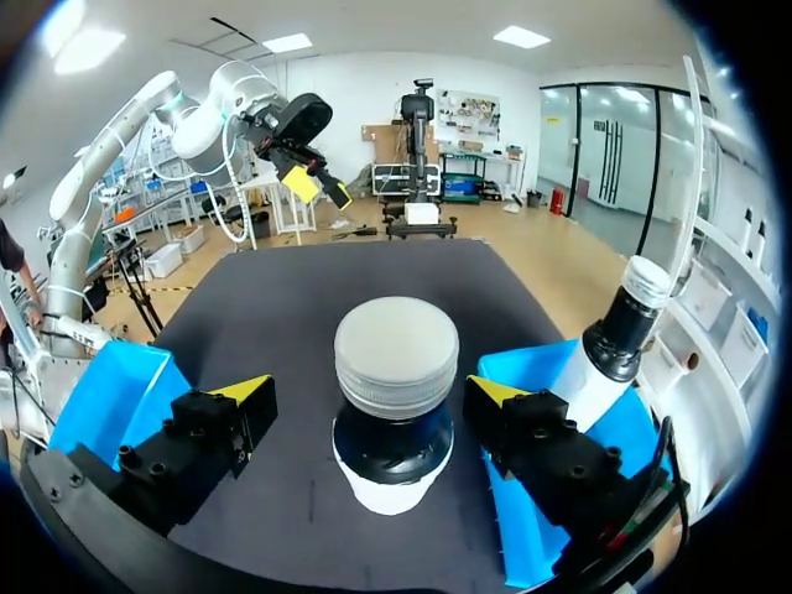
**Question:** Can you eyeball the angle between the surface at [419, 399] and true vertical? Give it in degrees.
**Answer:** roughly 9°

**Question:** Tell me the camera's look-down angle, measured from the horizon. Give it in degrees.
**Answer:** roughly 36°

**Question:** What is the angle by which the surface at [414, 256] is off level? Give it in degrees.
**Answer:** roughly 0°

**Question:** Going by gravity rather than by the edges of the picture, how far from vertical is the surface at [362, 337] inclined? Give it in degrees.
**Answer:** roughly 89°

